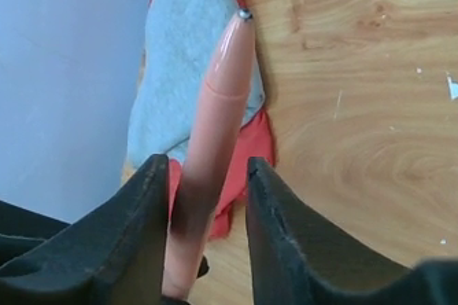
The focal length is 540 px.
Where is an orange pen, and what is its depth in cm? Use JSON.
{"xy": [225, 88], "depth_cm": 13.0}
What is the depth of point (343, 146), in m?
0.373
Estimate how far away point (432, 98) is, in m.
0.317
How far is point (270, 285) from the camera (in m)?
0.091
